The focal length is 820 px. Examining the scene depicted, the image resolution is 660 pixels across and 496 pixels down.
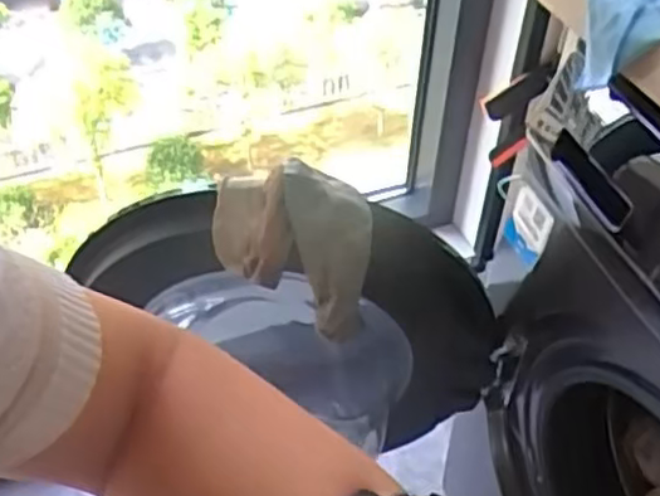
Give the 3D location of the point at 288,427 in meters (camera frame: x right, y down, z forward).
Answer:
(-0.016, 0.067, 0.304)

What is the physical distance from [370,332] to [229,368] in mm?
566

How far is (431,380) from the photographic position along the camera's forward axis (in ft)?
3.165

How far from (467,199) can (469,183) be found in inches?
1.70

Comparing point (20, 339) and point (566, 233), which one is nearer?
point (20, 339)

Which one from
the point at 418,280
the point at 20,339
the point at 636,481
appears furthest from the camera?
the point at 636,481

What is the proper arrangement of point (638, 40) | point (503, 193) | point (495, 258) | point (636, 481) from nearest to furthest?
1. point (638, 40)
2. point (636, 481)
3. point (503, 193)
4. point (495, 258)

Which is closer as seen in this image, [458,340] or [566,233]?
[566,233]

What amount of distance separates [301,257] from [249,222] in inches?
2.84

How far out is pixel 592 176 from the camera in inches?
31.32

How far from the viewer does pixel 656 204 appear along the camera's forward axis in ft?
3.569

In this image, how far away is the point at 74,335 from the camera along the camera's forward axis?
27.6 cm

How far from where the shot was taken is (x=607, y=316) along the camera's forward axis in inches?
30.56

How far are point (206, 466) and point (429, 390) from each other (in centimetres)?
71.6

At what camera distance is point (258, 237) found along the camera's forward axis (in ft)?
2.522

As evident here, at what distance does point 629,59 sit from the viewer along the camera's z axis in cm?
63.8

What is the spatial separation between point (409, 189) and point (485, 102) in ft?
1.257

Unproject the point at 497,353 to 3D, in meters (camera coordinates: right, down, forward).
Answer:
(0.184, 0.116, 0.908)

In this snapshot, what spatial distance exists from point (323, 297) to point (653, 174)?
0.522 meters

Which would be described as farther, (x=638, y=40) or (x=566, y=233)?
(x=566, y=233)

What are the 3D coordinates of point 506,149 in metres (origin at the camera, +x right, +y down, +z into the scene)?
(0.243, -0.136, 1.135)

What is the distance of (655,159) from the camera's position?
1.052m

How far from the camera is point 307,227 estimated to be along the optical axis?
0.770 m
